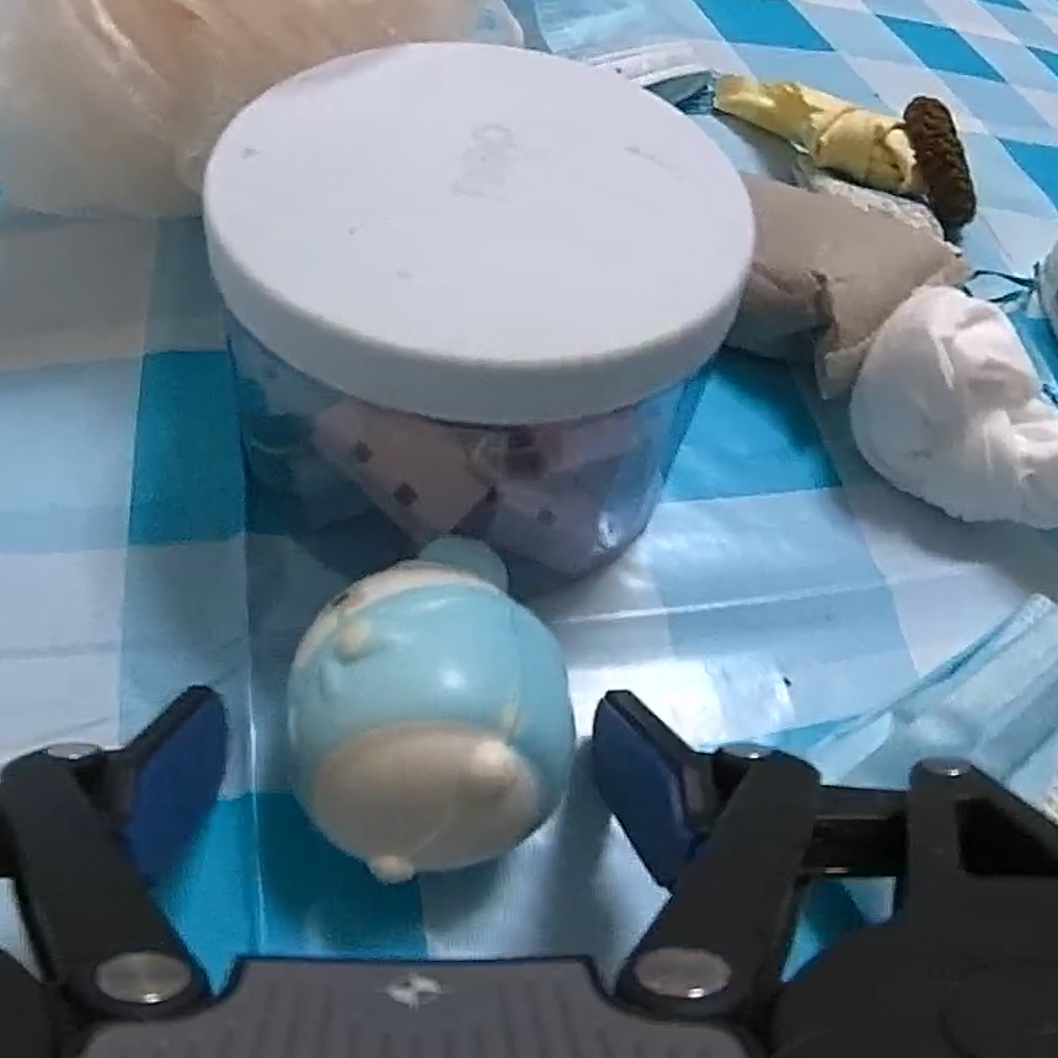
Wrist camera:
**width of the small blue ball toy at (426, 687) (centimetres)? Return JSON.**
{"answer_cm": 4.5}

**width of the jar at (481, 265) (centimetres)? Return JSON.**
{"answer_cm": 8.2}

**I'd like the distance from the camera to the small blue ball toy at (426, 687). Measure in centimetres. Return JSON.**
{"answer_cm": 12.5}

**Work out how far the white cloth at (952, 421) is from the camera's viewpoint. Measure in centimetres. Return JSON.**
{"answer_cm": 18.1}

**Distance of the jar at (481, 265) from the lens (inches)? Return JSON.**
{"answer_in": 5.4}

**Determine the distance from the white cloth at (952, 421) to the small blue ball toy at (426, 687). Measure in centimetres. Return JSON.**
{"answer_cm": 13.9}

